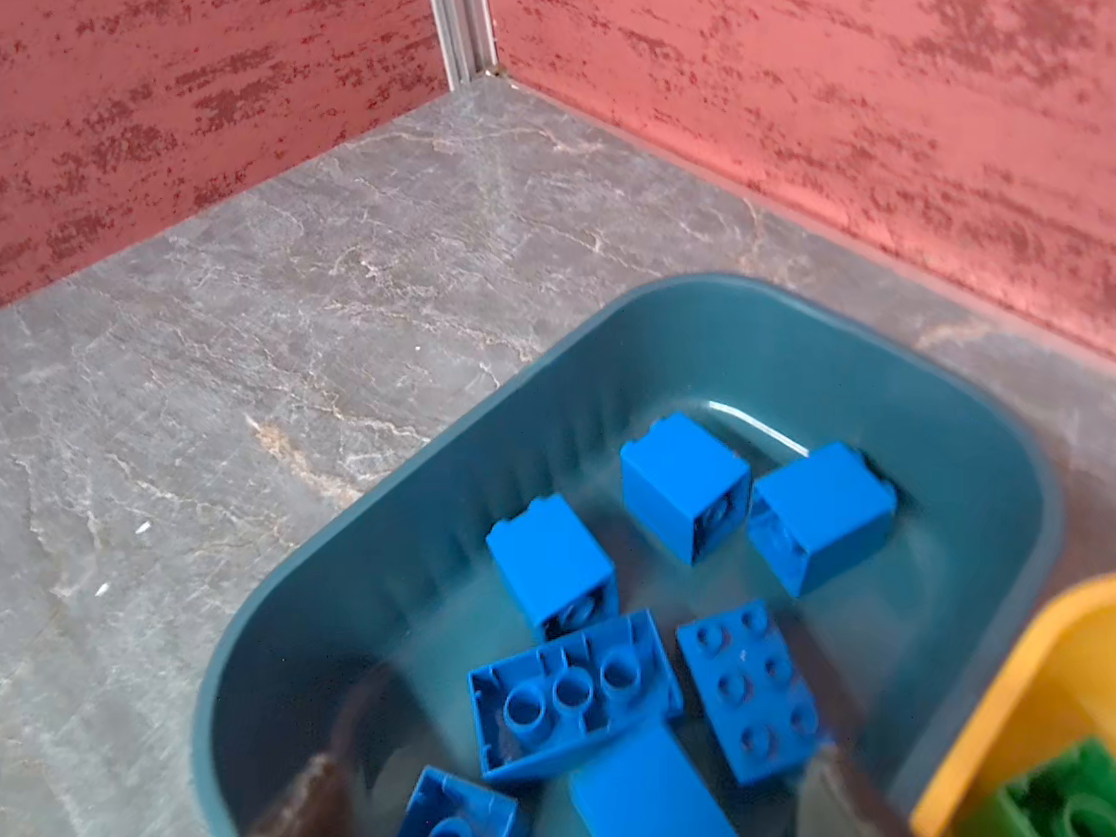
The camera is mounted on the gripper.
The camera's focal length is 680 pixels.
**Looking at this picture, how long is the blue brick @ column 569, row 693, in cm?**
6.5 cm.

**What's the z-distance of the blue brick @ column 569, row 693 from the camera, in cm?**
21.4 cm.

